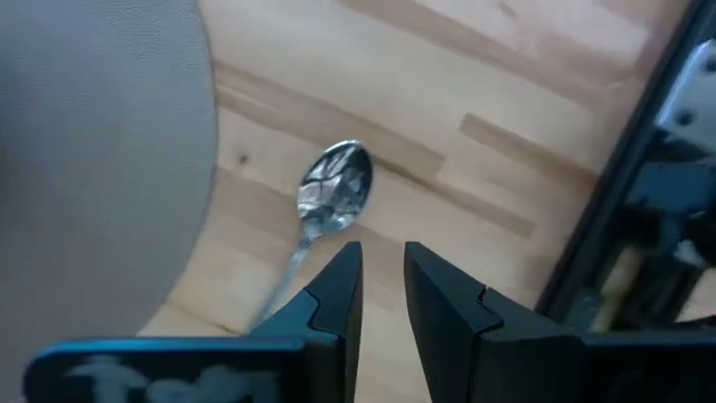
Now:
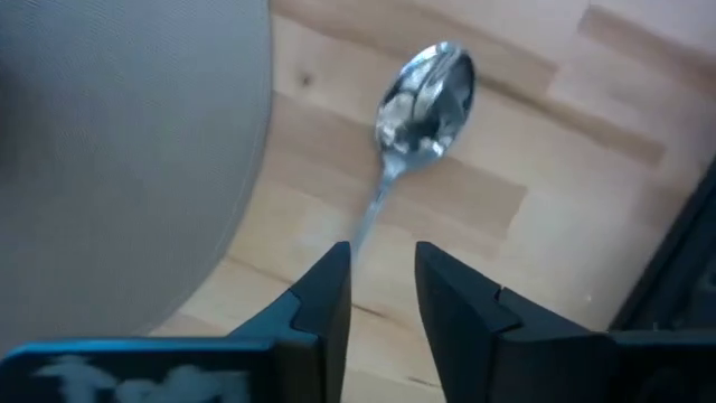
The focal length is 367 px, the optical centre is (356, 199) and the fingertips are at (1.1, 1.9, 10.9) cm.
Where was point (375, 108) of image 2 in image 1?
[297, 184]
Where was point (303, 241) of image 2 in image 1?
[236, 291]
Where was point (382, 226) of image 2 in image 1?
[303, 280]
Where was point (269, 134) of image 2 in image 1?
[211, 201]
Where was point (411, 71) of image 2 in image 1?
[325, 158]
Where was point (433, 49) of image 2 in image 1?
[343, 143]
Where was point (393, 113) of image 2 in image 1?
[310, 189]
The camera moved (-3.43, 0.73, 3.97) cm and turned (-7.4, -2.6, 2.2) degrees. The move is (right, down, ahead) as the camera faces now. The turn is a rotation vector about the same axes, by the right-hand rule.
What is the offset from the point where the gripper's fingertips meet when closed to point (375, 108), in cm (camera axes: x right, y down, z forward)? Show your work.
Match in image 1: (297, 184)
Lens distortion: small
With the camera's turn undone = (297, 184) rotated by (7.4, 2.6, -2.2) degrees = (312, 138)
Shift in x = 312 - 375 = -63 px
Pixels from centre = 312 - 356 = -44 px
Depth = (focal length · move right - pixels from centre · move ahead) / shift = (367 · (-3.43) - (-44) · 3.97) / (-63) = (-1258.81 - (-174.68)) / (-63) = -1084.13 / (-63) = 17.2 cm
Right of the camera = (x - centre x) · depth / focal length = (375 - 356) · 17.2 / 367 = 0.9 cm
Down from the camera = (y - centre y) · depth / focal length = (108 - 199) · 17.2 / 367 = -4.3 cm
Offset = (right, down, depth) - fingertips = (0.9, -4.3, 17.2) - (1.1, 1.9, 10.9) = (-0.2, -6.2, 6.3) cm
If I closed now, would that point be between the fingertips? no
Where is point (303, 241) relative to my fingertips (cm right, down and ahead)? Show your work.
Match in image 1: (236, 291)
Lens distortion: small
With the camera's turn undone = (236, 291) rotated by (7.4, 2.6, -2.2) degrees = (259, 245)
Shift in x = 259 - 303 = -44 px
Pixels from centre = 259 - 356 = -97 px
Depth = (focal length · move right - pixels from centre · move ahead) / shift = (367 · (-3.43) - (-97) · 3.97) / (-44) = (-1258.81 - (-385.09)) / (-44) = -873.72 / (-44) = 19.9 cm
Right of the camera = (x - centre x) · depth / focal length = (303 - 356) · 19.9 / 367 = -2.9 cm
Down from the camera = (y - centre y) · depth / focal length = (241 - 199) · 19.9 / 367 = 2.3 cm
Offset = (right, down, depth) - fingertips = (-2.9, 2.3, 19.9) - (1.1, 1.9, 10.9) = (-4.0, 0.4, 9.0) cm
If I closed now, would that point be between the fingertips? no
